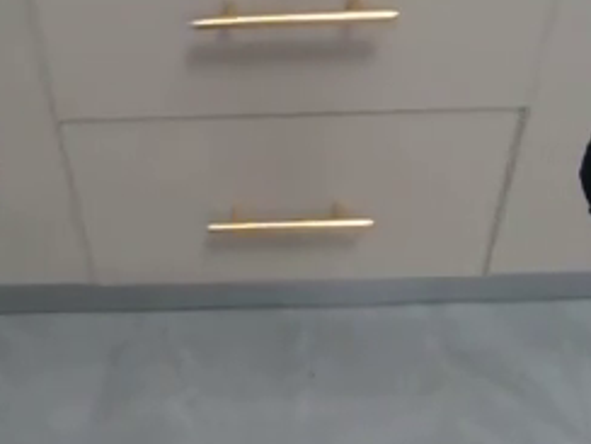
The camera is separated from the spot at (340,226) by 79.0 centimetres.
Along the camera's viewing axis, the spot at (93,42) is 60.1 centimetres out.
The spot at (112,345) has a depth from the camera of 82.4 centimetres.
The range from the camera to the spot at (136,411) is 78.1 centimetres.
